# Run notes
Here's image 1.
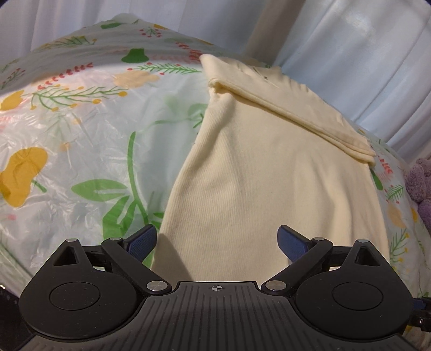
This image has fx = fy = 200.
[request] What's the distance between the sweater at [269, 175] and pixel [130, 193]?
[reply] Approx. 6.3 inches
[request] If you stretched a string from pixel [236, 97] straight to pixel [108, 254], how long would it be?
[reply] Approx. 12.4 inches
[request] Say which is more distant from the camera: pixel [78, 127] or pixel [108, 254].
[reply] Pixel [78, 127]
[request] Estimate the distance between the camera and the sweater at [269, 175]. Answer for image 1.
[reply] Approx. 9.4 inches
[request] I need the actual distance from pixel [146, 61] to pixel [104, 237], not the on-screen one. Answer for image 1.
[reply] Approx. 13.6 inches
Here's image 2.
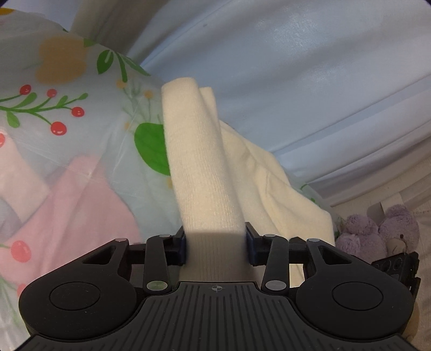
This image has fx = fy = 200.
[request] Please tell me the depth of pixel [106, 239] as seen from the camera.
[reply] Approx. 4.3 inches
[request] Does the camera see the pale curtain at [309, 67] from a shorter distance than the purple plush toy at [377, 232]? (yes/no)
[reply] Yes
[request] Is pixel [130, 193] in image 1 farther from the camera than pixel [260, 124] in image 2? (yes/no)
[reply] No
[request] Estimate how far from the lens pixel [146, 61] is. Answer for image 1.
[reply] Approx. 13.3 inches
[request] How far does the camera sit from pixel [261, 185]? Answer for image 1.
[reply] Approx. 8.9 inches
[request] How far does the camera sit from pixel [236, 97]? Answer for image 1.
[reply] Approx. 12.9 inches
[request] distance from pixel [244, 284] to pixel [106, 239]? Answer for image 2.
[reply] Approx. 3.6 inches
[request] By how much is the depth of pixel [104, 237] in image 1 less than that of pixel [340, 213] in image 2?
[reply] 19.0 inches
